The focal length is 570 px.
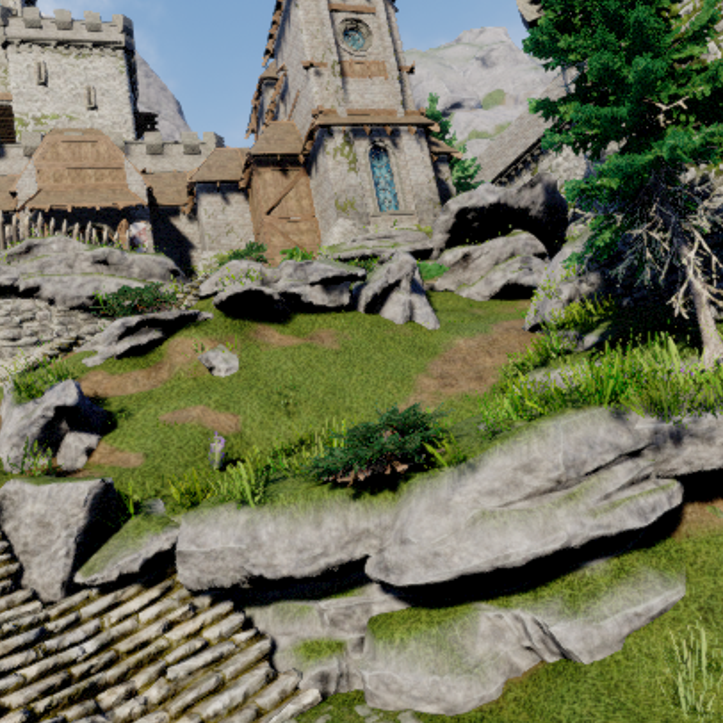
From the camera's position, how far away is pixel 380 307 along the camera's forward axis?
2008cm

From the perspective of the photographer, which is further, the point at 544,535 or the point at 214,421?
the point at 214,421

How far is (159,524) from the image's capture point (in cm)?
968

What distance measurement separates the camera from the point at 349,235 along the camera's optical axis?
28.1m

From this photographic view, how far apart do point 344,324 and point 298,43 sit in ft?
68.2

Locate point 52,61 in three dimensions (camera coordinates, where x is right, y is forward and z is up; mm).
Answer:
(-28330, 51094, 27597)

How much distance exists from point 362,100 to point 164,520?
26703 mm

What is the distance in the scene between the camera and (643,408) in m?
7.28

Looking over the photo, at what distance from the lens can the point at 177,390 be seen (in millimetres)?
14933

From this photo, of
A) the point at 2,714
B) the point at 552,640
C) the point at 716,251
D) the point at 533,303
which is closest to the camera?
the point at 552,640

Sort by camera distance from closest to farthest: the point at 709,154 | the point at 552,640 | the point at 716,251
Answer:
the point at 552,640, the point at 709,154, the point at 716,251

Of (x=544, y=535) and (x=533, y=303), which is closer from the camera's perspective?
(x=544, y=535)

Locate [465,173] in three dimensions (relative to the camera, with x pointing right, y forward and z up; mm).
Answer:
(6773, 36782, 12350)

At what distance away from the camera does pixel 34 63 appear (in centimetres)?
5039

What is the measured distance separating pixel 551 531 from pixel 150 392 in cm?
1129

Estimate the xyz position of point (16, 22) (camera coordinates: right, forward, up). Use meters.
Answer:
(-31.14, 50.22, 30.73)

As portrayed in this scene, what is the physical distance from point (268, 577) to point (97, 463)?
6070mm

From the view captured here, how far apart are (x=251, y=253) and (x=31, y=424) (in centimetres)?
901

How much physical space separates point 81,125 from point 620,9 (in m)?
52.9

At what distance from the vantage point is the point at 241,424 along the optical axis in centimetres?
1382

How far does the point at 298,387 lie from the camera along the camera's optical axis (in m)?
15.4

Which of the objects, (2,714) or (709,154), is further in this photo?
(709,154)

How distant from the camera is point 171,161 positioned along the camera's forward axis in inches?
1868
